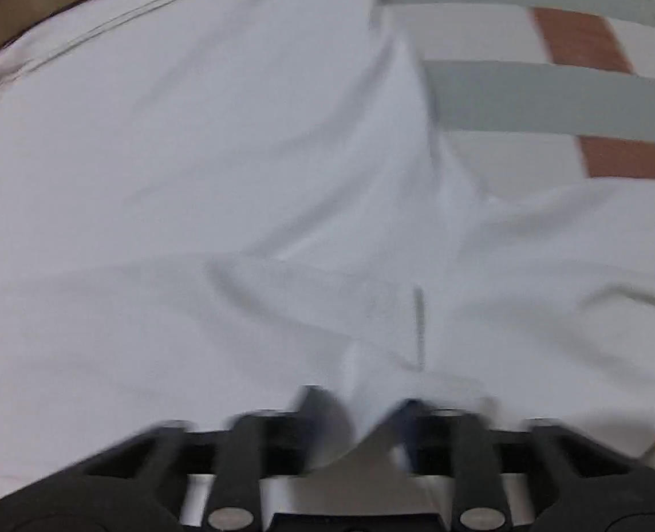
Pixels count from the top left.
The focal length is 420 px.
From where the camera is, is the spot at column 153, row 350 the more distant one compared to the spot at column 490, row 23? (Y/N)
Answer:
N.
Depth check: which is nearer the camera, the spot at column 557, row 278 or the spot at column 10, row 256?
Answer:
spot at column 557, row 278
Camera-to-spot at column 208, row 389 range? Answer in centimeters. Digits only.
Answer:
19.4
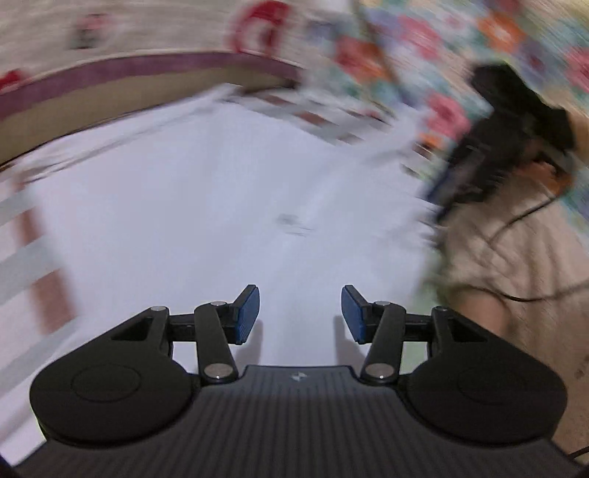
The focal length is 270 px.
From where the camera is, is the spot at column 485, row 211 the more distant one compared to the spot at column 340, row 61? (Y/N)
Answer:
N.
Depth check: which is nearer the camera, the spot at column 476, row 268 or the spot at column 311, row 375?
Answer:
spot at column 311, row 375
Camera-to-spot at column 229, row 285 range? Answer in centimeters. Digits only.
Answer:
26.8
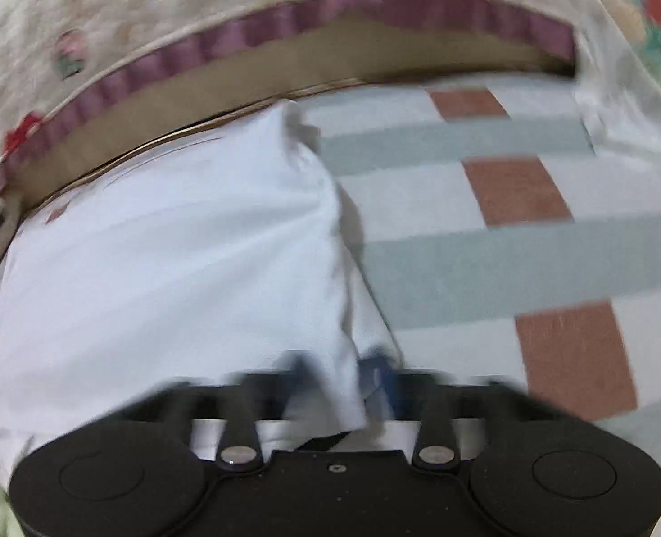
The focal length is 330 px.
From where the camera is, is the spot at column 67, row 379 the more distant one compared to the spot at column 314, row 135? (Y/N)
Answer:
N.
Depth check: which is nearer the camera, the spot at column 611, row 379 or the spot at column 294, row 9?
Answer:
spot at column 611, row 379
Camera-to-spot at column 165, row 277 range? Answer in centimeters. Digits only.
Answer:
23.6
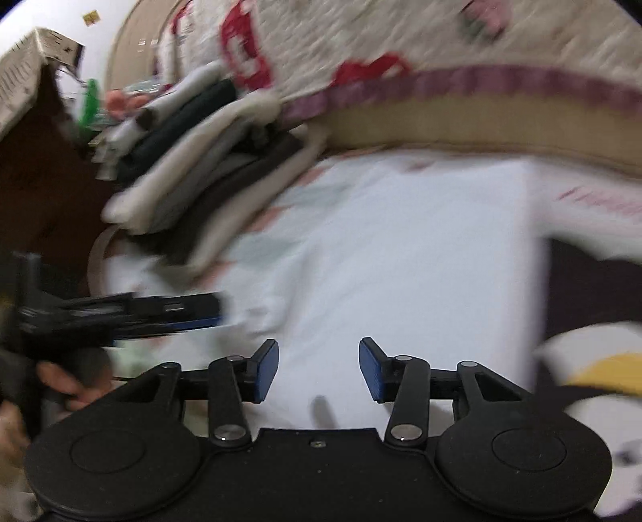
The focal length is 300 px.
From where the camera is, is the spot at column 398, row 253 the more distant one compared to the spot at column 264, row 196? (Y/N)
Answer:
N.
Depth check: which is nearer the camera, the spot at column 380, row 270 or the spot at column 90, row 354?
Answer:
spot at column 90, row 354
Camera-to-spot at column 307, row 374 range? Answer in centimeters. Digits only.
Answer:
26.0
